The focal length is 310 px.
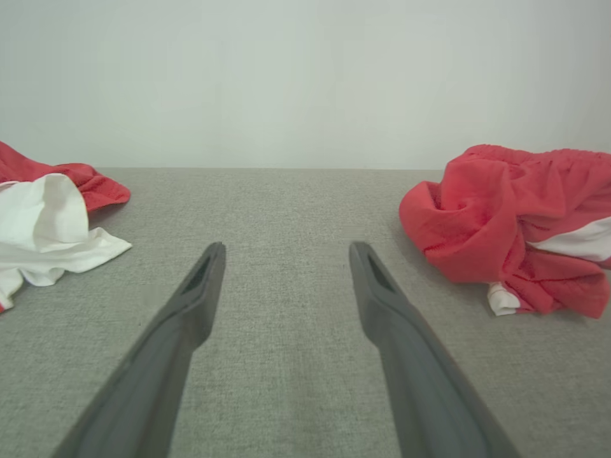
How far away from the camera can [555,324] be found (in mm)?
206

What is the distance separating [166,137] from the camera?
0.516 meters

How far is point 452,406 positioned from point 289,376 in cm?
11.7

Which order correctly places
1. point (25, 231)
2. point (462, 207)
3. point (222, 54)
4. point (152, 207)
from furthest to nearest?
point (222, 54), point (152, 207), point (462, 207), point (25, 231)

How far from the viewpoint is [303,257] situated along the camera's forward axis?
23.5 cm

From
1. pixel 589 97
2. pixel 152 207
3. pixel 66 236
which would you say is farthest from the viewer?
pixel 589 97

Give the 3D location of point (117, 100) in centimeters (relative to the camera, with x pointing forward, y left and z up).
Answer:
(47.7, 30.5, 20.9)

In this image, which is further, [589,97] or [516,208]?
[589,97]

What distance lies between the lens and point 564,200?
0.660ft

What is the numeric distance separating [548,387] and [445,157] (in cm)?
51.0

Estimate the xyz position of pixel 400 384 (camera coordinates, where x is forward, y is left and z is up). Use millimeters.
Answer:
(69, -21, -35)

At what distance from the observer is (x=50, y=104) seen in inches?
18.20

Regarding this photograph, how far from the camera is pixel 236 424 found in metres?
0.138

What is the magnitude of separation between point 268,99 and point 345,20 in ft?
0.536

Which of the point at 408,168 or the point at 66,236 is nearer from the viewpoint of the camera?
the point at 66,236

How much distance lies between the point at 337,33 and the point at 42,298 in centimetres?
50.5

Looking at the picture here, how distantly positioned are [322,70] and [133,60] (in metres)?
0.294

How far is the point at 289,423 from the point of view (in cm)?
14.1

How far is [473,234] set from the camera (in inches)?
7.99

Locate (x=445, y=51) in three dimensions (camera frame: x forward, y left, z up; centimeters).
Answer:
(51.2, -22.5, 28.7)

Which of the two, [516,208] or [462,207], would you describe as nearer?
[516,208]

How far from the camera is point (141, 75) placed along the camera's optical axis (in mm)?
465

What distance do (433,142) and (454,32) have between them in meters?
0.175
